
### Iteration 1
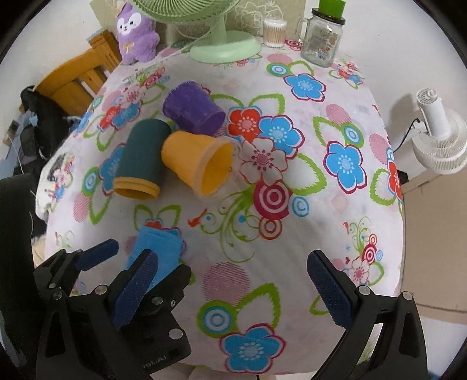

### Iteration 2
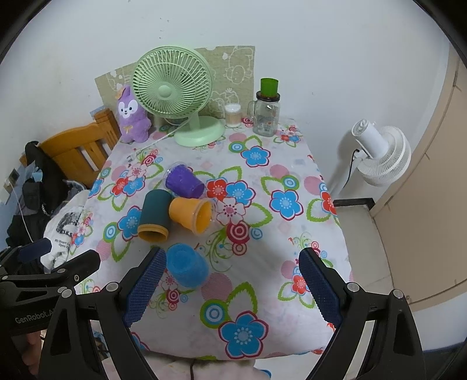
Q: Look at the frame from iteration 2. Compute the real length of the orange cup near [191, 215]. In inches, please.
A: 3.6 inches or so.
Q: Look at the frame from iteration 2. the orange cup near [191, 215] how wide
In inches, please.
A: The orange cup near [191, 215]: about 2.4 inches.
